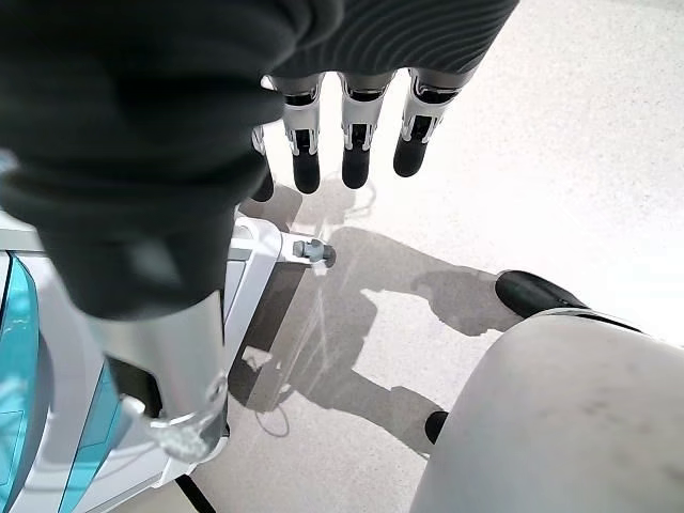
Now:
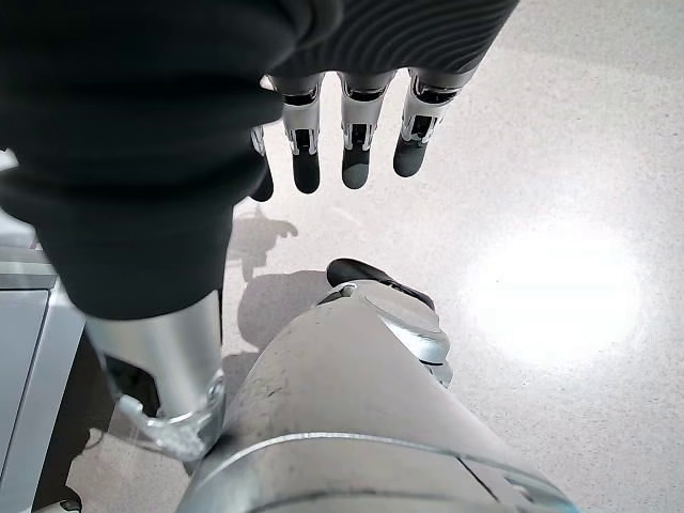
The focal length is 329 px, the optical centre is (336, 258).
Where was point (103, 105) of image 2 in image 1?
on the gripper
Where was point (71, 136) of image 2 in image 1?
on the gripper
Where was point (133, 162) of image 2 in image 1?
on the gripper
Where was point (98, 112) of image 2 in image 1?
on the gripper
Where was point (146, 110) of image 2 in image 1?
on the gripper
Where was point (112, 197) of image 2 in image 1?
on the gripper
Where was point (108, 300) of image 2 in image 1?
on the gripper
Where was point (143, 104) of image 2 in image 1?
on the gripper
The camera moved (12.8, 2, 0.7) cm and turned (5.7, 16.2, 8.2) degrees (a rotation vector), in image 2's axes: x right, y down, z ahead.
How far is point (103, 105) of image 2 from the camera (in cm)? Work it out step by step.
In image 1: it moves with the camera, so can't triangulate
Depth by eye ≈ 4.0 cm
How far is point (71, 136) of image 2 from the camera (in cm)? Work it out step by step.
In image 1: it moves with the camera, so can't triangulate
Depth by eye ≈ 4.1 cm
